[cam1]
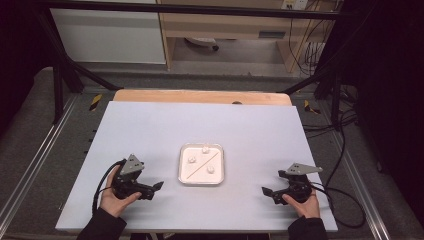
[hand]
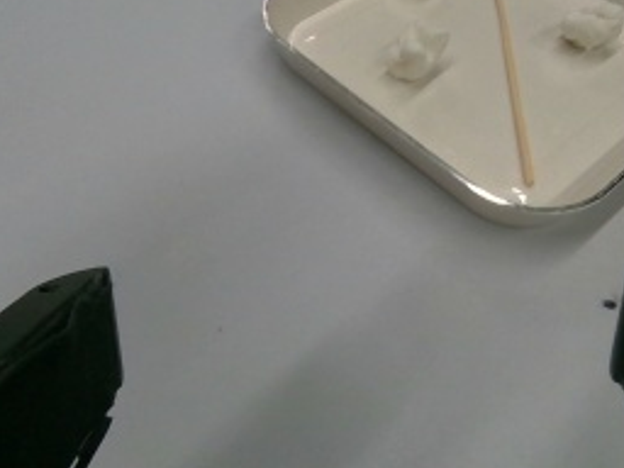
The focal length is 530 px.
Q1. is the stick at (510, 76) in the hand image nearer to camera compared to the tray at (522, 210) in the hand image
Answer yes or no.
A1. No

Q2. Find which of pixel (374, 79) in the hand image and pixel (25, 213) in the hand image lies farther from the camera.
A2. Pixel (374, 79) in the hand image

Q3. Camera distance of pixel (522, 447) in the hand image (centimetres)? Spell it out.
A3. Fourteen centimetres

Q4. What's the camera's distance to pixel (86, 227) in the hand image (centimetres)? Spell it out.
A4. Eighteen centimetres

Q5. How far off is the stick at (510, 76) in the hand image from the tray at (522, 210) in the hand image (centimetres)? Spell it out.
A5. Eight centimetres

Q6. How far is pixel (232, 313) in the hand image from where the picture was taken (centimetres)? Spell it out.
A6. Sixteen centimetres

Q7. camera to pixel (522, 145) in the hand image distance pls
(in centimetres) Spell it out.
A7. Nineteen centimetres

